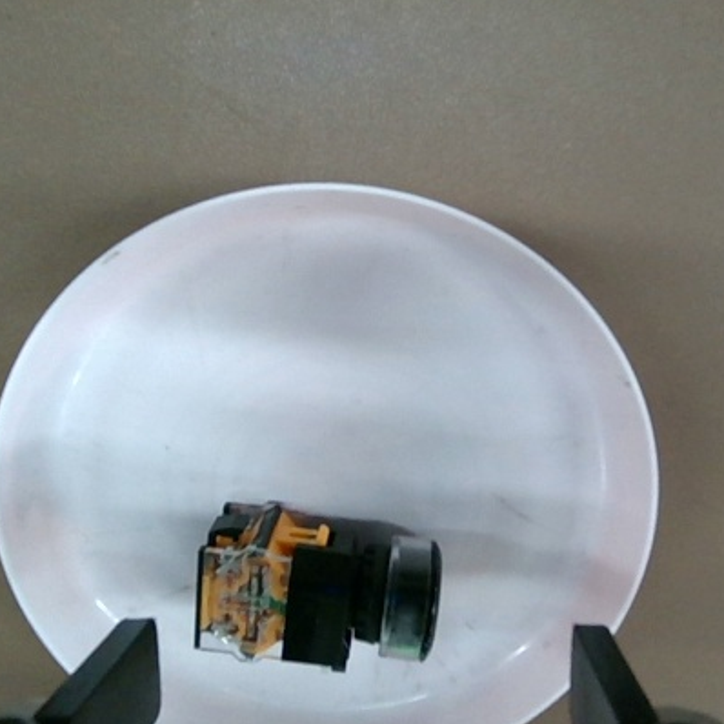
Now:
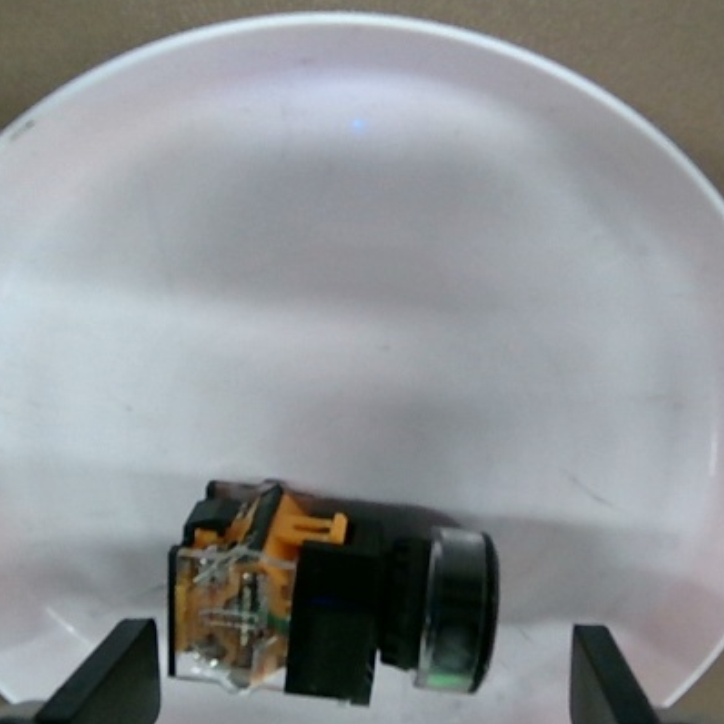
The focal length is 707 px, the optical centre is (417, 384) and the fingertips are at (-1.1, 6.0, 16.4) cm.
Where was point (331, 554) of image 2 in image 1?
[317, 553]
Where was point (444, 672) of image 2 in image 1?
[400, 643]
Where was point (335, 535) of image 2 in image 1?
[320, 540]
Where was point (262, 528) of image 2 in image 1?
[266, 534]
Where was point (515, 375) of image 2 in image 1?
[454, 421]
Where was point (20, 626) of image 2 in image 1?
[78, 614]
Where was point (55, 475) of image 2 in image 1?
[109, 498]
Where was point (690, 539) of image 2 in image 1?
[589, 545]
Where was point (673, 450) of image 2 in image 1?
[574, 477]
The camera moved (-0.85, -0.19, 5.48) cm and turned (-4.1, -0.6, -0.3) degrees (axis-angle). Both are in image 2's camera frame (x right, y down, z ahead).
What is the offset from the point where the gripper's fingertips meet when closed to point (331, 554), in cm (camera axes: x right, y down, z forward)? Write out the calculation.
Match in image 1: (317, 553)
Lens distortion: small
With the camera's turn undone = (317, 553) rotated by (4.1, 0.6, 0.3) degrees = (325, 500)
Parallax in y = 500 - 554 = -54 px
Pixels from centre = 500 - 384 = 116 px
Depth = (focal length * move down - pixels from centre * move ahead) / parallax = (707 * (-0.19) - 116 * 5.48) / (-54) = (-134.33 - 635.68) / (-54) = -770.01 / (-54) = 14.3 cm
Right of the camera = (x - centre x) * depth / focal length = (331 - 417) * 14.3 / 707 = -1.7 cm
Down from the camera = (y - centre y) * depth / focal length = (554 - 384) * 14.3 / 707 = 3.4 cm
From the fingertips = (right, down, depth) - fingertips = (-1.7, 3.4, 14.3) - (-1.1, 6.0, 16.4) = (-0.6, -2.6, -2.1) cm
Between the fingers? no
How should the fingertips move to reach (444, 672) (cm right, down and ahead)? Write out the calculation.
Match in image 1: (400, 643)
Lens distortion: small
With the camera's turn undone = (400, 643) rotated by (4.1, 0.6, 0.3) degrees = (407, 587)
Parallax in y = 587 - 672 = -85 px
Pixels from centre = 587 - 384 = 203 px
Depth = (focal length * move down - pixels from centre * move ahead) / parallax = (707 * (-0.19) - 203 * 5.48) / (-85) = (-134.33 - 1112.44) / (-85) = -1246.77 / (-85) = 14.7 cm
Right of the camera = (x - centre x) * depth / focal length = (444 - 417) * 14.7 / 707 = 0.6 cm
Down from the camera = (y - centre y) * depth / focal length = (672 - 384) * 14.7 / 707 = 6.0 cm
From the fingertips = (right, down, depth) - fingertips = (0.6, 6.0, 14.7) - (-1.1, 6.0, 16.4) = (1.7, 0.0, -1.7) cm
Between the fingers? yes
